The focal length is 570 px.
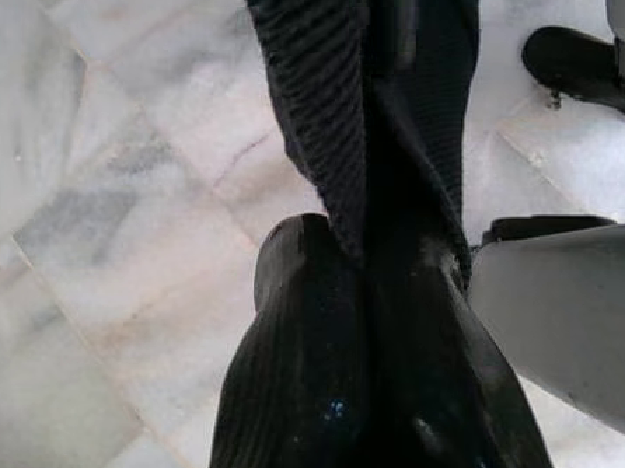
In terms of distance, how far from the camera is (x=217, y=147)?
73.6cm

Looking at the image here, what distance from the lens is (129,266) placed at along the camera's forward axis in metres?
0.749

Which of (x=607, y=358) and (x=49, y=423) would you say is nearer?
(x=607, y=358)

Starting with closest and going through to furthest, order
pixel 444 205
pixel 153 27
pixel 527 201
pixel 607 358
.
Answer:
1. pixel 444 205
2. pixel 607 358
3. pixel 527 201
4. pixel 153 27

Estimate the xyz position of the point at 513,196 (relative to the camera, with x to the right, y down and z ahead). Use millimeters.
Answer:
(230, -43, 649)

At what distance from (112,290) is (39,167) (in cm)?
20.6

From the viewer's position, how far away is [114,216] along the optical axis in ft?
2.479

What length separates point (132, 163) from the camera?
75.4 centimetres

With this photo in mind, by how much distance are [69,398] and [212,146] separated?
386mm

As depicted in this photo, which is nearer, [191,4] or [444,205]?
[444,205]

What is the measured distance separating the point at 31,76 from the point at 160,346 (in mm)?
426

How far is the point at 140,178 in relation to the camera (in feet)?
2.466

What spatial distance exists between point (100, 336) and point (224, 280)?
18.7cm

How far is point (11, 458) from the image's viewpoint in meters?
0.773

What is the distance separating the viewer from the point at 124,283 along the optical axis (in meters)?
0.750

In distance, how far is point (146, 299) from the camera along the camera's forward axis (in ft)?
2.439

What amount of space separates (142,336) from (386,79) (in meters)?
0.722

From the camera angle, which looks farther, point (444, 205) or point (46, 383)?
point (46, 383)

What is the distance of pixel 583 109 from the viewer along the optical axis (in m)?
0.638

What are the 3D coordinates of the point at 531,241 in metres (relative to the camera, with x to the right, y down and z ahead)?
(0.113, 0.004, 0.292)

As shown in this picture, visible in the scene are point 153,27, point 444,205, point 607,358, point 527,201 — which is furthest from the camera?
point 153,27

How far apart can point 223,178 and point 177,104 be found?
121 millimetres

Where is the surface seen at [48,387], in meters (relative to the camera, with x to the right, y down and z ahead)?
(-0.355, 0.206, 0.765)
